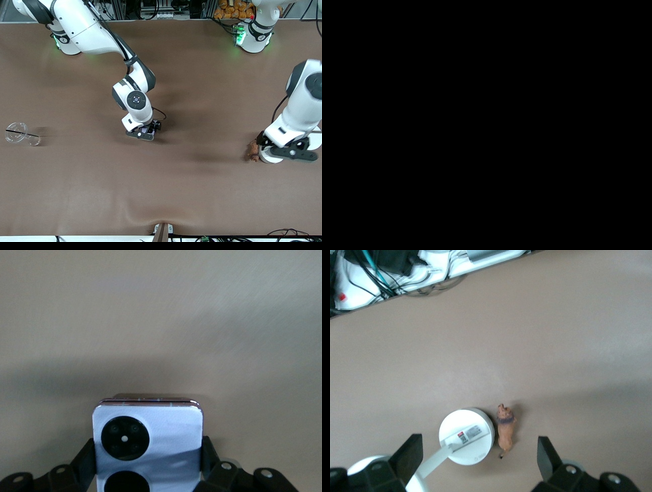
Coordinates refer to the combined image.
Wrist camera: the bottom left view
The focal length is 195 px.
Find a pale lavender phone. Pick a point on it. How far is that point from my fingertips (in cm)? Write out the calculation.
Where the fingertips would meet: at (149, 442), depth ≈ 16.4 cm
Pale lavender phone: at (148, 437), depth ≈ 12.8 cm
Forward = object depth - fingertip depth = 12.8 - 16.4 = -3.6 cm
Right of the fingertips ≈ 0.2 cm
Down from the fingertips ≈ -1.7 cm
Total distance = √(forward² + right² + down²) = √((-3.6)² + 0.2² + (-1.7)²) = 4.0 cm
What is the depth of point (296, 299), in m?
0.134
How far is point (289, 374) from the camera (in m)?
0.142
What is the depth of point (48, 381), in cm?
14.8
